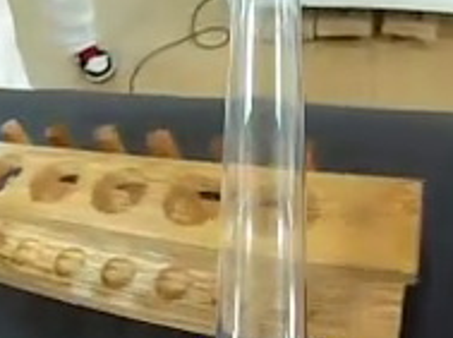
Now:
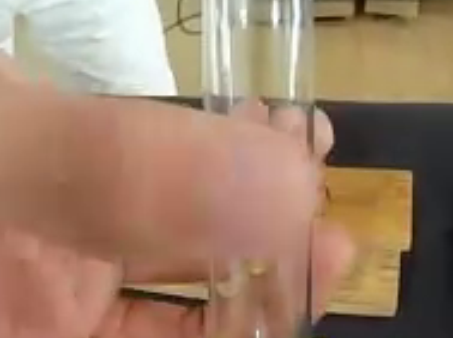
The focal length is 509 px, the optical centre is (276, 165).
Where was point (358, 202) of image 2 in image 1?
[351, 219]
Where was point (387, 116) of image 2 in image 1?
[400, 133]
